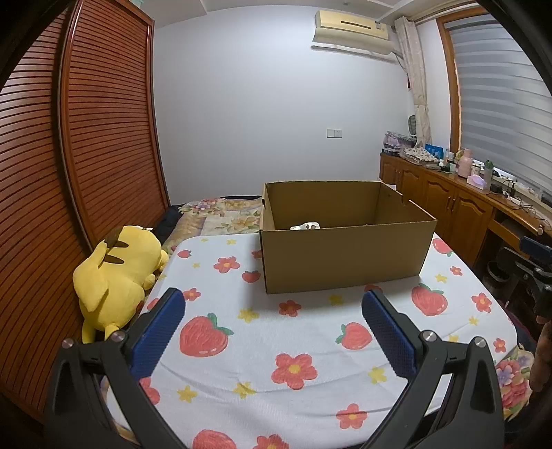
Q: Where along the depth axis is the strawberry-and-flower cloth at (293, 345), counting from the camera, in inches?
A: ~10.0 in.
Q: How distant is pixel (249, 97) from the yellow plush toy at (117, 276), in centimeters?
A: ~194.6 cm.
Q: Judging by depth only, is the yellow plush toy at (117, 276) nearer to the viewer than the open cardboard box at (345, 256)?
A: No.
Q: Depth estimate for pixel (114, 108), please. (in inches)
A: ~24.4 in.
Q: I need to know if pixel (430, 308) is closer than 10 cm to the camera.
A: No.
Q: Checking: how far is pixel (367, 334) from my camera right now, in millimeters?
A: ~255 mm.
